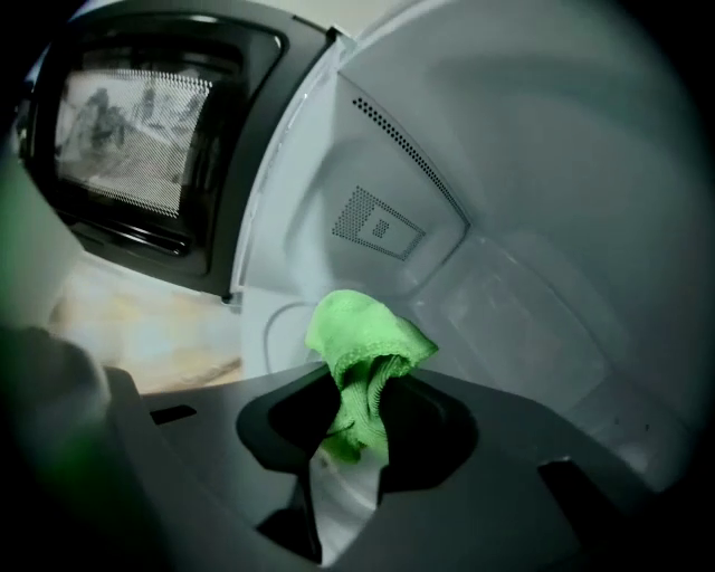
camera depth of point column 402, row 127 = 9.3 centimeters
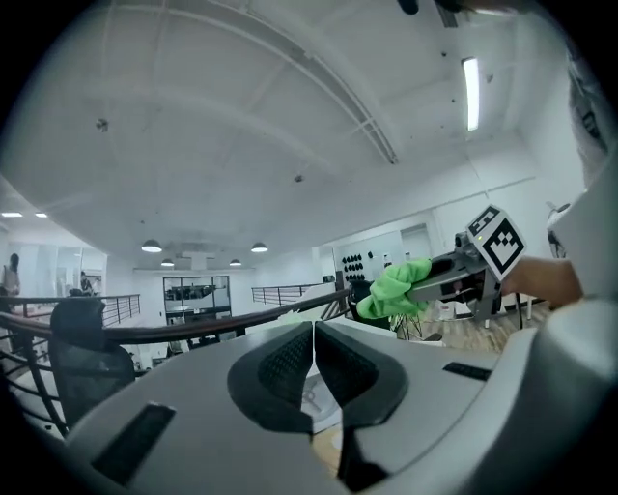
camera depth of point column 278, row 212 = 452.0 centimeters
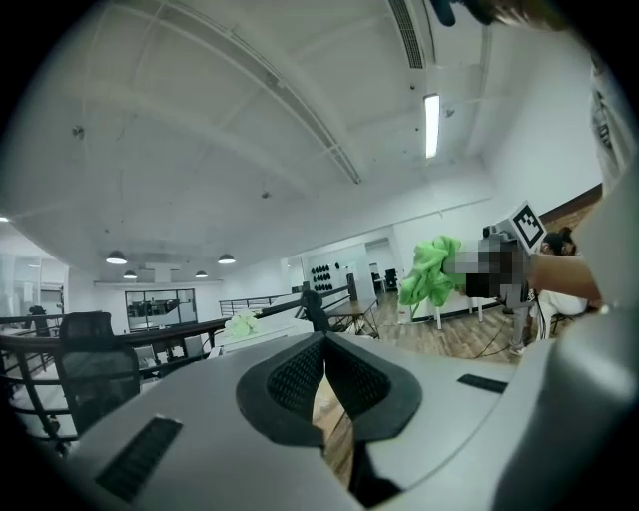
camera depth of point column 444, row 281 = 18.5 centimeters
